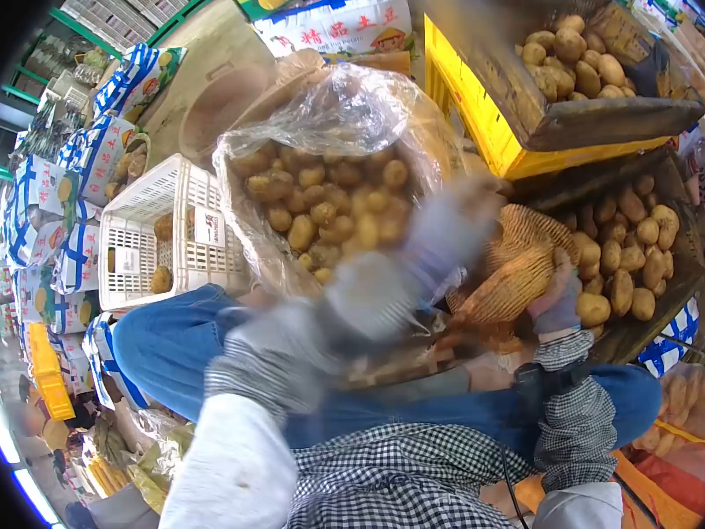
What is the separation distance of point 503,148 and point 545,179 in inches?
9.26

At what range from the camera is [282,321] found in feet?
0.773

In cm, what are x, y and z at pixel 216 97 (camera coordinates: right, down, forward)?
(-54.8, -64.4, 81.3)

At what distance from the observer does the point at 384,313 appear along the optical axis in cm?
22.7

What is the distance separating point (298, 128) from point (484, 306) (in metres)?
0.503

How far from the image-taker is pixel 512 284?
0.320 meters

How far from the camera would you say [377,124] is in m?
0.508

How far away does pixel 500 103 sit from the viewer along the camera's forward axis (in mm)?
301

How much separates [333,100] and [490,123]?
0.337m

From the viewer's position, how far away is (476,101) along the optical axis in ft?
1.338

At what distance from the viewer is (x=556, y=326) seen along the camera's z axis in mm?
258

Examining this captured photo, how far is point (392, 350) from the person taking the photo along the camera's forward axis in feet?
2.033

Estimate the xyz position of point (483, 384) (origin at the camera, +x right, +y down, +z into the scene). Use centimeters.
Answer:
(25.6, 24.1, 45.6)

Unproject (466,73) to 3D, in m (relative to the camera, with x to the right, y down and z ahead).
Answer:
(0.216, -0.379, 0.401)

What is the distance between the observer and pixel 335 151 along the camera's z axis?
546 millimetres

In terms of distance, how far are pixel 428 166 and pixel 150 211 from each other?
96.4cm
